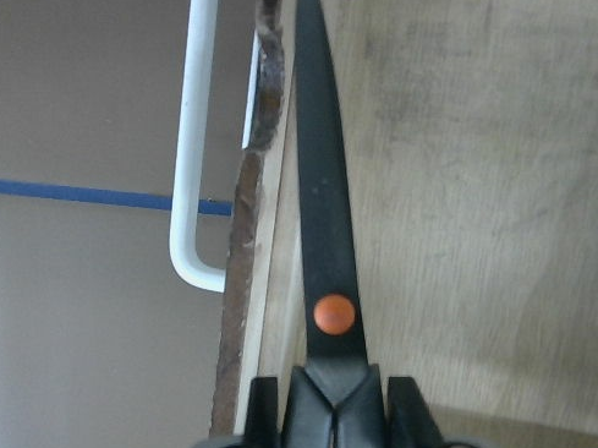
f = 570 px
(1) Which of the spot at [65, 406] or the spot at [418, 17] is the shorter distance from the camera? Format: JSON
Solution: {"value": "spot at [418, 17]"}
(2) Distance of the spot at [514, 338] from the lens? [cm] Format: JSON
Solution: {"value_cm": 24.3}
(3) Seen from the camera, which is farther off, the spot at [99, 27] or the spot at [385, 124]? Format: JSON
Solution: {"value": "spot at [99, 27]"}
